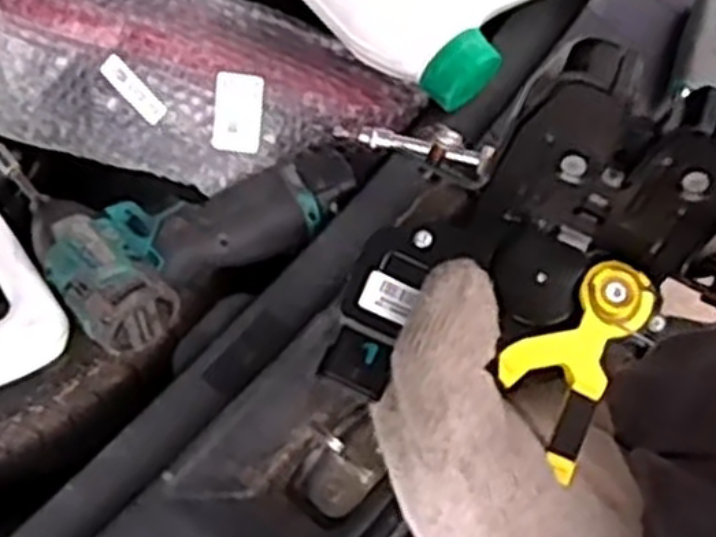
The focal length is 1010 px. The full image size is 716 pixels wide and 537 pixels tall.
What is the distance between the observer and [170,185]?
0.69 m

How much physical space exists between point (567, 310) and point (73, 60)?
0.48m

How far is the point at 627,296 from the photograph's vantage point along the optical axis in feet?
1.00

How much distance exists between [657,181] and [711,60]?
38.8cm

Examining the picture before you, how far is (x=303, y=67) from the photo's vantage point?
707 mm

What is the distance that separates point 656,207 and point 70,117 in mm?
490

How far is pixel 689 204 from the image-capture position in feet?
0.95

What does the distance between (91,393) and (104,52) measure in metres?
0.23

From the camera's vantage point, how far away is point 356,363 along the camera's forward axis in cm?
30.4

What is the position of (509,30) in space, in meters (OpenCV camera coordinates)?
(0.098, -0.151, 0.663)

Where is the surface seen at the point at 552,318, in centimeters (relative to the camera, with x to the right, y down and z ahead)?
(6.0, 1.6, 30.9)

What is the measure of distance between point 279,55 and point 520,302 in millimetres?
440

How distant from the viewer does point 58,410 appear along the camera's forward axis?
0.68 metres

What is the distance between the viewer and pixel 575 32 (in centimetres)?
64.4

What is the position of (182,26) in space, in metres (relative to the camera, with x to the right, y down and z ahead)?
(-0.118, -0.161, 0.699)

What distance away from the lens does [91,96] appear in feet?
2.25

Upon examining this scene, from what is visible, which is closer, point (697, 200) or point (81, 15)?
point (697, 200)

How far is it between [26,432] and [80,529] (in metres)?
0.10

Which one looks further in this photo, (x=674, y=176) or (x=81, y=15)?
(x=81, y=15)

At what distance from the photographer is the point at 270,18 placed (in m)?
0.72
